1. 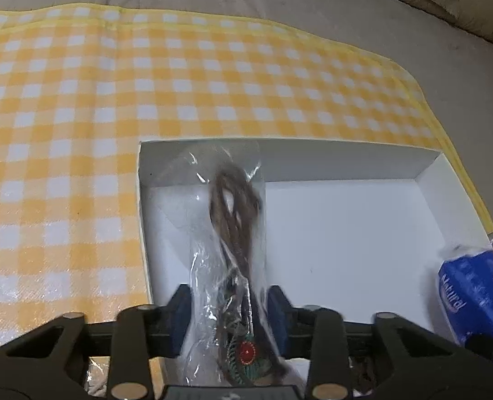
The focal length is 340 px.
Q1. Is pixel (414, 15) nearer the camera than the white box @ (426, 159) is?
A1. no

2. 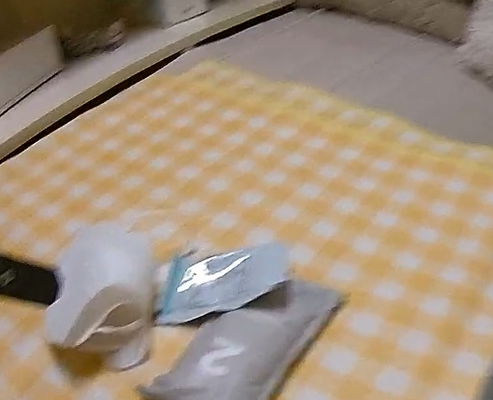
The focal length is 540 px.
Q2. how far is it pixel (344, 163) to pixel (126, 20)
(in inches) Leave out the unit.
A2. 23

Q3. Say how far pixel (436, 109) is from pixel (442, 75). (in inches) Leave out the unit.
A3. 5

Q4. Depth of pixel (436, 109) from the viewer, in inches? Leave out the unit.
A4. 25

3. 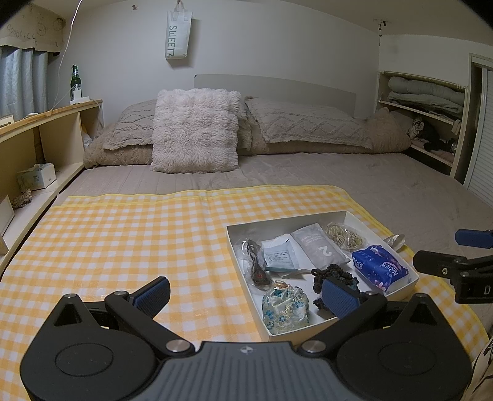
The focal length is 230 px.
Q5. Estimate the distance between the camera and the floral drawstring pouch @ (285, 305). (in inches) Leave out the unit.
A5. 12

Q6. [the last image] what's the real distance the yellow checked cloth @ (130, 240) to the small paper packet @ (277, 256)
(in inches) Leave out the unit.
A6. 13

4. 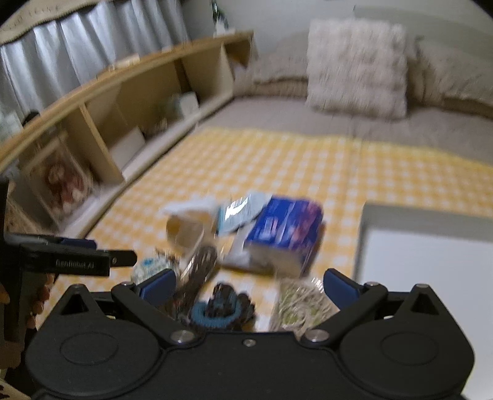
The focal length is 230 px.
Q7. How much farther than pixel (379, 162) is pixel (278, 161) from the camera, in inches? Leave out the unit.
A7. 3

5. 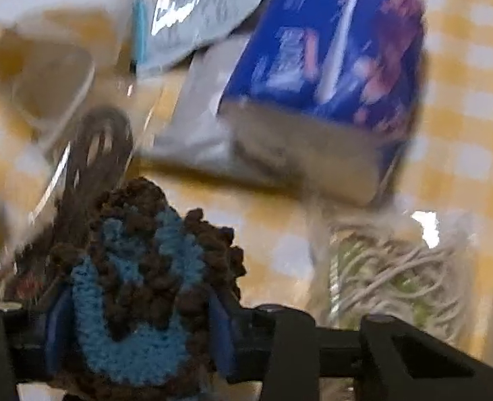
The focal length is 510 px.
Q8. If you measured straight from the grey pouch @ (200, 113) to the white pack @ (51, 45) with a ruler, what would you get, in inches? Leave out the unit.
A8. 3

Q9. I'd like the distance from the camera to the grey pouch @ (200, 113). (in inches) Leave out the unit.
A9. 10

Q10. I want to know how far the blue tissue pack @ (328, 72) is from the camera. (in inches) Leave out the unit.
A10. 8

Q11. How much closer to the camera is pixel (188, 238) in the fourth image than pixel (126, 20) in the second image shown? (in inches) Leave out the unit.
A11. 22

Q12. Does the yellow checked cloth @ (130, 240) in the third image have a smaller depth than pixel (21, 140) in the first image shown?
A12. no

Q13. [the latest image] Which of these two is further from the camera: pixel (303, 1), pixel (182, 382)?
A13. pixel (303, 1)

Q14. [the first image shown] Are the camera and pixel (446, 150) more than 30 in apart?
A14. no

